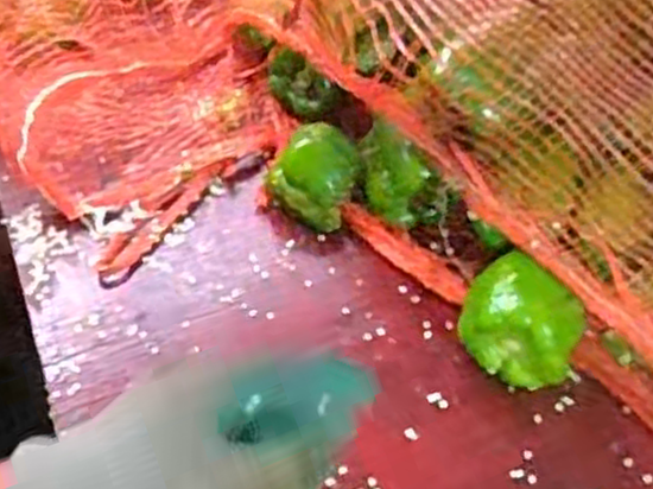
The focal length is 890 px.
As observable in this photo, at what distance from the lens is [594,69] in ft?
1.674

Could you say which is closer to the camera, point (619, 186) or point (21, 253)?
point (619, 186)

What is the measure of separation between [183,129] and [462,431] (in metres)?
0.296

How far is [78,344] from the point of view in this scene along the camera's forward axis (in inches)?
21.18

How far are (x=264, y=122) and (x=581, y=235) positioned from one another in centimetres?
25.0

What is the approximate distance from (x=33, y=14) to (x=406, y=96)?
283 mm

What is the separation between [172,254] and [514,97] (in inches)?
9.40

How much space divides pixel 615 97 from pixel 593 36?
1.48 inches

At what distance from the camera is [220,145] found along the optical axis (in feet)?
2.068

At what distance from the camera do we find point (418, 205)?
0.588 m

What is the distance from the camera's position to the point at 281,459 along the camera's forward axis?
37.7 centimetres

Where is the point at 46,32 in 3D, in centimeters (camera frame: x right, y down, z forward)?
(-19.5, -14.8, 61.2)

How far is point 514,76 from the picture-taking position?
517 millimetres

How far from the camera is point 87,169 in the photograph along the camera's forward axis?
0.620m

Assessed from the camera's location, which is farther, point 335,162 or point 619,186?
point 335,162

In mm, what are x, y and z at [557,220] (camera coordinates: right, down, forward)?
(134, -14, 522)

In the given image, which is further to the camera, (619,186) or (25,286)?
(25,286)

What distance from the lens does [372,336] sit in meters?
0.550

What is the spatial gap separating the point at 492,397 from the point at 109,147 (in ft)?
1.036

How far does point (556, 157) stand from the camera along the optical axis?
20.42 inches

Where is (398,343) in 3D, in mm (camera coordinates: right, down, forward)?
(44, 61, 548)
